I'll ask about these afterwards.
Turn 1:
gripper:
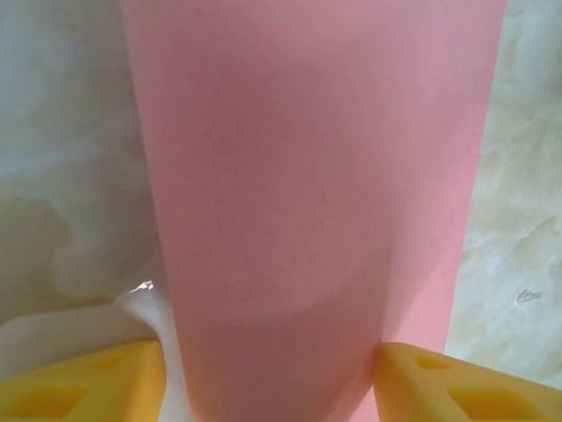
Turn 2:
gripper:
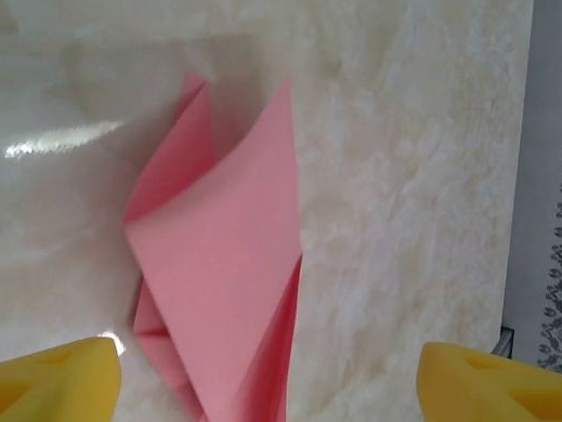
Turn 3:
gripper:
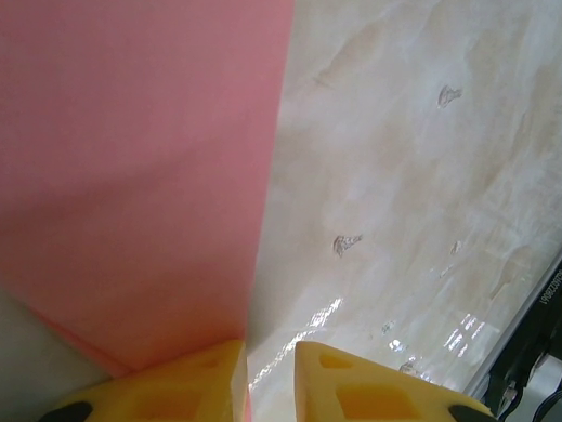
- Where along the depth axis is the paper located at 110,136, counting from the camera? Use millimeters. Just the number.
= 57
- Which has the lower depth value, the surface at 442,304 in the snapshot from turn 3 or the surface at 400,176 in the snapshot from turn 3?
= surface at 400,176 in the snapshot from turn 3
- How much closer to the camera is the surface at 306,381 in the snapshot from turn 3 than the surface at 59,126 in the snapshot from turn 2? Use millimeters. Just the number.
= 48
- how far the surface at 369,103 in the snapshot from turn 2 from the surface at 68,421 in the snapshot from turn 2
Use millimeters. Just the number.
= 220
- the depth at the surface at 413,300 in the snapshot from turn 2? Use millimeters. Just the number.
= 341
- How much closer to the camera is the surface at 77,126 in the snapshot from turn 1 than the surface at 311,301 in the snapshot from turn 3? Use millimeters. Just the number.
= 41
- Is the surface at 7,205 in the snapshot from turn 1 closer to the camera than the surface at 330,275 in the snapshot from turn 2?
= yes
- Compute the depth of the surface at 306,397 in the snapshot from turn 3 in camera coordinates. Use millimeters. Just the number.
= 72
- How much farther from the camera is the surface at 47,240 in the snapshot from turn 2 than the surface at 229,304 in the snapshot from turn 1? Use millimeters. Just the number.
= 32
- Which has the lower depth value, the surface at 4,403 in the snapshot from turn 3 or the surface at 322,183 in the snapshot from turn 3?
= surface at 4,403 in the snapshot from turn 3
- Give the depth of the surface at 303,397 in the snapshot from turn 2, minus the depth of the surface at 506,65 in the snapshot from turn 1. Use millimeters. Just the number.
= 140
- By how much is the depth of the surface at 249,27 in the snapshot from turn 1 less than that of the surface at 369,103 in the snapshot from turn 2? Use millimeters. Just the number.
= 177
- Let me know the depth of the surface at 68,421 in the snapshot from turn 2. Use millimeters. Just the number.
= 71
